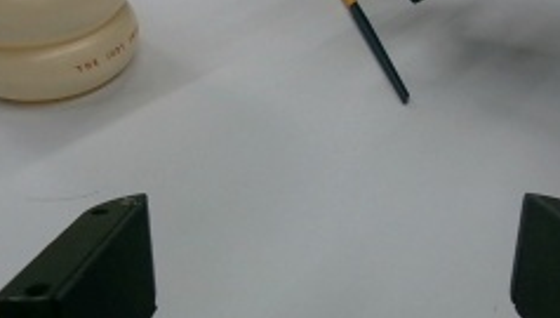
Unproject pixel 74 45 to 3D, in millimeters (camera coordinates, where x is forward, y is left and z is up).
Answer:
(259, 102, 56)

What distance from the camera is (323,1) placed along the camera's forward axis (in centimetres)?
38.2

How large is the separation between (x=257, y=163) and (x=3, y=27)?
131 mm

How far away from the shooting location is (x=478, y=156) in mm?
269

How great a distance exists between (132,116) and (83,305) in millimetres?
210

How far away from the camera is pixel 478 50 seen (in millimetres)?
349

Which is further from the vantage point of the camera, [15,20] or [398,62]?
[398,62]

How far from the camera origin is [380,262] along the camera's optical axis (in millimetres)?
213

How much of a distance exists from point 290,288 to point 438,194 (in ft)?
0.304

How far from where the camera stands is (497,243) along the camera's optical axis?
0.226m

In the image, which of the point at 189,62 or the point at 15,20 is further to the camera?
the point at 189,62

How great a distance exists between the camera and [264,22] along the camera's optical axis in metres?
0.355

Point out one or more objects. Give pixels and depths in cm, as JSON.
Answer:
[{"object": "holder", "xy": [17, 12], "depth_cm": 23.6}]

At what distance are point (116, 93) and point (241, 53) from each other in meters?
0.082

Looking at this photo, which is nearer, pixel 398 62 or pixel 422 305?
pixel 422 305

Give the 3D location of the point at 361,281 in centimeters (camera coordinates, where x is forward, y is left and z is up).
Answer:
(20.6, -3.3, -5.0)

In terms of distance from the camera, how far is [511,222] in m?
0.236

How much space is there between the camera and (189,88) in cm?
29.4
